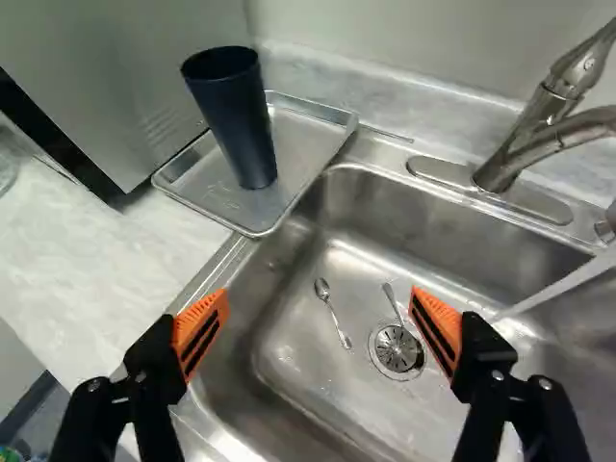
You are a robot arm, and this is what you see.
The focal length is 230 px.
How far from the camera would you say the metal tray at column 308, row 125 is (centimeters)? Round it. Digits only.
46
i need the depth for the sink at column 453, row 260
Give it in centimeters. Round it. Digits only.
44
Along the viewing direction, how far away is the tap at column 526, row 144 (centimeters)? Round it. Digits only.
27
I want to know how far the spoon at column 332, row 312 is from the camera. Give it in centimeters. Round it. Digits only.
49
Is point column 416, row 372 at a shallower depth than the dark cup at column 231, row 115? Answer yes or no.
no
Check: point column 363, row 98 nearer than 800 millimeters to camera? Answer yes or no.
yes
